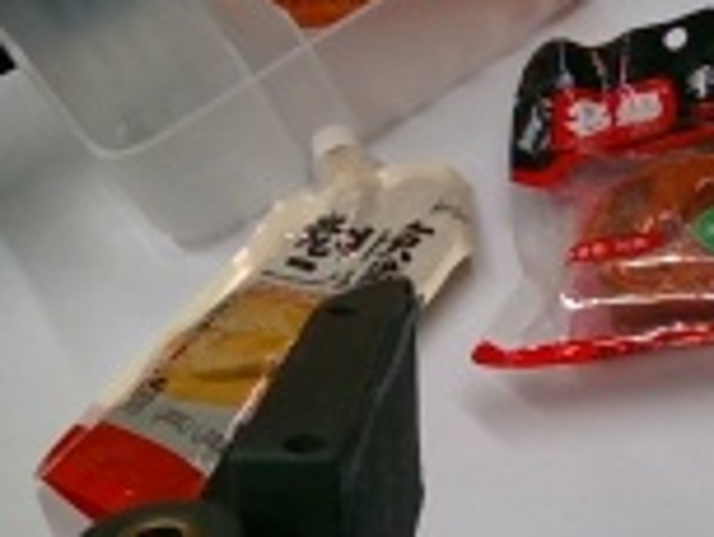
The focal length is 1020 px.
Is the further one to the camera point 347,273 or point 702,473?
point 347,273

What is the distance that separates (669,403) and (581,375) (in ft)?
0.092

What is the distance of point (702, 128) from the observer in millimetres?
308

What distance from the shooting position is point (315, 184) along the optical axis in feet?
1.282

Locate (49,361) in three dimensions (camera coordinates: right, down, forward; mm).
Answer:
(-108, 34, 387)

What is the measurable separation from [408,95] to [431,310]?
12.5 cm

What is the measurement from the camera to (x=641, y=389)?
261 mm

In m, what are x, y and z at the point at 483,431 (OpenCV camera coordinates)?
(0.035, 0.044, 0.273)

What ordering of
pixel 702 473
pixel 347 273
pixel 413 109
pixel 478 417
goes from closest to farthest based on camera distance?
pixel 702 473 < pixel 478 417 < pixel 347 273 < pixel 413 109

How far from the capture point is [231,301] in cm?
34.6

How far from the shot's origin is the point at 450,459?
270 mm

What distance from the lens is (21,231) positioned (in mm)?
473

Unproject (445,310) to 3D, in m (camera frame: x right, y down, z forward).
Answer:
(0.028, 0.013, 0.315)

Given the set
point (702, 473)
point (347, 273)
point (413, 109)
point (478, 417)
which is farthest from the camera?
point (413, 109)

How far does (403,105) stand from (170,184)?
98mm

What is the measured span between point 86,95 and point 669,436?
1.088 ft

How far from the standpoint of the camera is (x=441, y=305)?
31.8 centimetres

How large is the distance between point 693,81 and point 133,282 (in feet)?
0.725

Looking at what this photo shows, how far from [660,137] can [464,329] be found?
8.9 centimetres

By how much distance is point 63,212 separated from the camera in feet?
1.546

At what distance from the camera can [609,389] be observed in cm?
26.6
